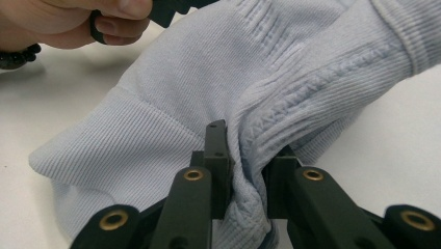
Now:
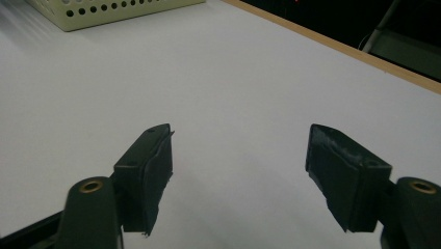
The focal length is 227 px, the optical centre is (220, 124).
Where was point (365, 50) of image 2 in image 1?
out of view
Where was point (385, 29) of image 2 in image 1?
out of view
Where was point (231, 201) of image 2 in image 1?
hidden
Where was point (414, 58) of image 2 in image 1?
out of view
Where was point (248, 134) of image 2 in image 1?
[354, 136]
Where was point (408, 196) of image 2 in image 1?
on the gripper
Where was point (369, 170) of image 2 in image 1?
on the gripper
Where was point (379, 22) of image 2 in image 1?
out of view
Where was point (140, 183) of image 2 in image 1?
on the gripper
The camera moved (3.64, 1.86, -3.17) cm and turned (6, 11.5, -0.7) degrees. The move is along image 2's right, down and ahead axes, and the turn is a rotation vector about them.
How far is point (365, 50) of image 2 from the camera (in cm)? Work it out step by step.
Match in image 1: out of view, so can't triangulate
Depth ≈ 141.8 cm
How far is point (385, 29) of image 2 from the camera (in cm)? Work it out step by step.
Match in image 1: out of view, so can't triangulate
Depth ≈ 133.5 cm
